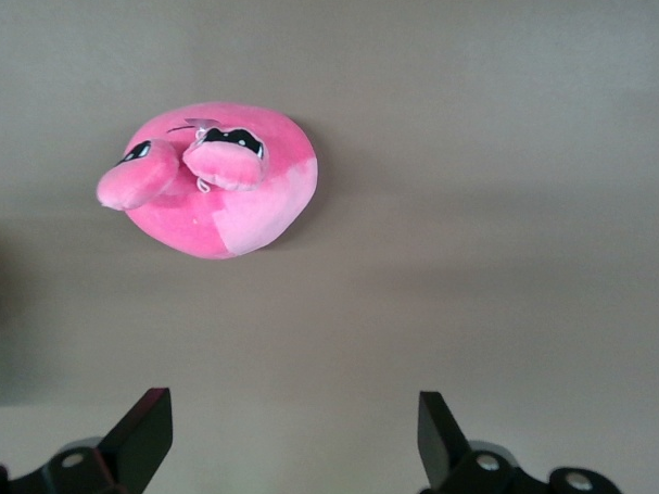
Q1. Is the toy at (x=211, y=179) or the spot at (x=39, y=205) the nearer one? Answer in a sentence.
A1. That would be the toy at (x=211, y=179).

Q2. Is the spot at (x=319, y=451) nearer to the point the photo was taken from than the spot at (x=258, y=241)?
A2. no

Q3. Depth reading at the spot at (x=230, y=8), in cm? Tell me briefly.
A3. Maybe 42.3 cm.

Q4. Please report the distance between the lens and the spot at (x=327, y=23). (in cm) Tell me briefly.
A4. Somewhere near 43.0 cm.

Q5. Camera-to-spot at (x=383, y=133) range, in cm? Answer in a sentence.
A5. The depth is 46.4 cm.

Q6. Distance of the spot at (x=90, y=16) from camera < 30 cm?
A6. no

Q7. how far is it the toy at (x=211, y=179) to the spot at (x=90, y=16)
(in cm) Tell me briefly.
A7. Looks like 28.4 cm.

